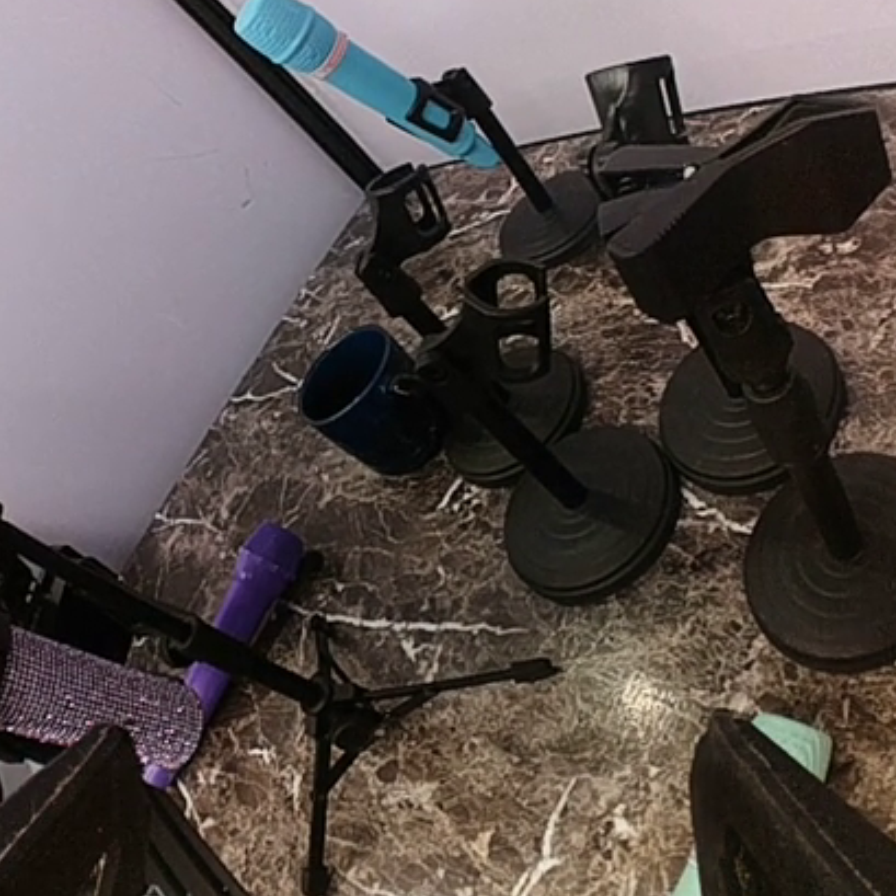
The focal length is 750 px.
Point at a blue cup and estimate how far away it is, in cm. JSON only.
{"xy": [406, 421], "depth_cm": 53.4}
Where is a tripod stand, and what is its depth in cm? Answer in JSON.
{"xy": [347, 715], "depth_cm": 40.1}
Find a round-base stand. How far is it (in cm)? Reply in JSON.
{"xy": [840, 616], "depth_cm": 28.5}
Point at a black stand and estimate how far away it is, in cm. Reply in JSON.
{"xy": [548, 404], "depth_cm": 49.1}
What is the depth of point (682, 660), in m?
0.340
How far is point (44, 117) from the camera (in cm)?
74.2
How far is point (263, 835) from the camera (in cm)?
43.2
